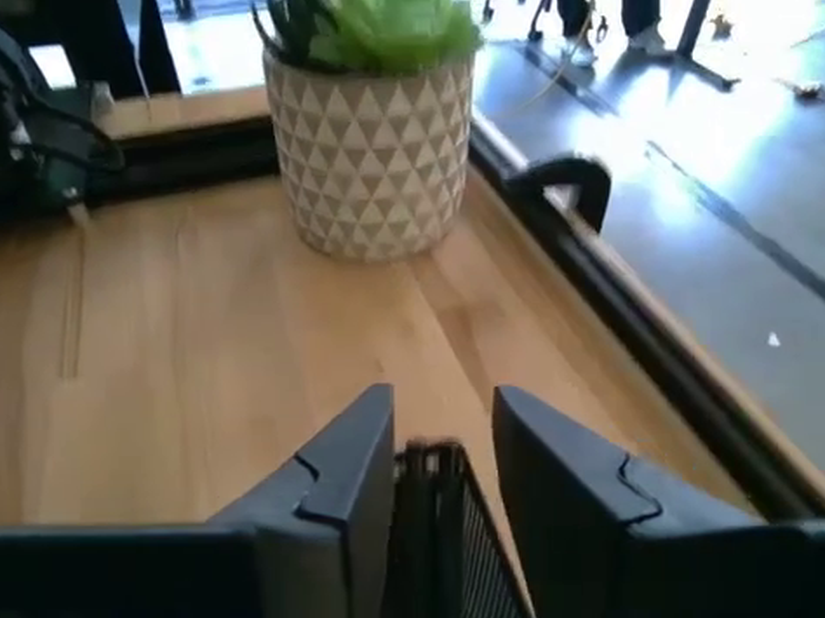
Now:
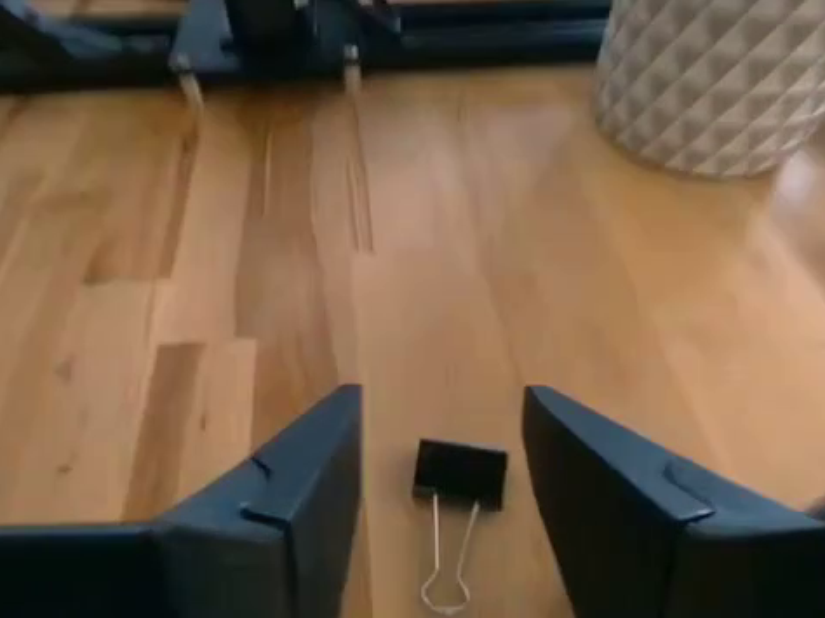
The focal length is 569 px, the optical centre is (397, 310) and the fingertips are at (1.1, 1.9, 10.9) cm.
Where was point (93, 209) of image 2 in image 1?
out of view
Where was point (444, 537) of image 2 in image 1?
out of view
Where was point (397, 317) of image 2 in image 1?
[88, 437]
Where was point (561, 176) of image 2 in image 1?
[259, 279]
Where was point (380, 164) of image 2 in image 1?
[98, 289]
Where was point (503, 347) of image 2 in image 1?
[180, 451]
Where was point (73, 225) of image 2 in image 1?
out of view
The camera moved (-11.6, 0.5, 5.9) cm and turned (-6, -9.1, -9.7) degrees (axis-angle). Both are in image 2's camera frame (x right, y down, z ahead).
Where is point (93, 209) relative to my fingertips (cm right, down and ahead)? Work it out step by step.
Same point in image 1: out of view, so can't triangulate
Depth ≈ 30.2 cm
Right of the camera ≈ -16.3 cm
Down from the camera ≈ -5.4 cm
Offset = (right, down, depth) − fingertips = (-16.3, -5.4, 30.2) − (1.1, 1.9, 10.9) = (-17.4, -7.3, 19.3) cm
Would the fingertips close on that exact spot? no
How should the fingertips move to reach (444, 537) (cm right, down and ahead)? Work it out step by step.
Same point in image 1: out of view, so can't triangulate
Depth ≈ 19.5 cm
Right of the camera = (x − centre x) × depth / focal length = (444 − 397) × 19.5 / 569 = 1.6 cm
Down from the camera = (y − centre y) × depth / focal length = (537 − 310) × 19.5 / 569 = 7.8 cm
Offset = (right, down, depth) − fingertips = (1.6, 7.8, 19.5) − (1.1, 1.9, 10.9) = (0.5, 5.9, 8.6) cm
Would the fingertips close on that exact spot? no
